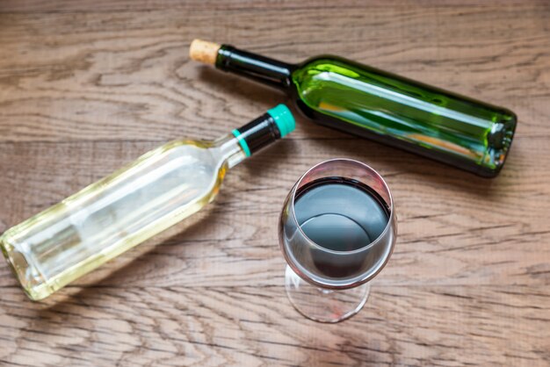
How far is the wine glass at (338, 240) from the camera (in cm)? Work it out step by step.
Edges: (335, 158), (335, 323)
True size ≈ 19.2 cm
Apparent size = 323 - 158 = 165 px
Focal length ≈ 660 px
Depth = focal length × true size / apparent size = 660 × 19.2 / 165 = 76.8 cm
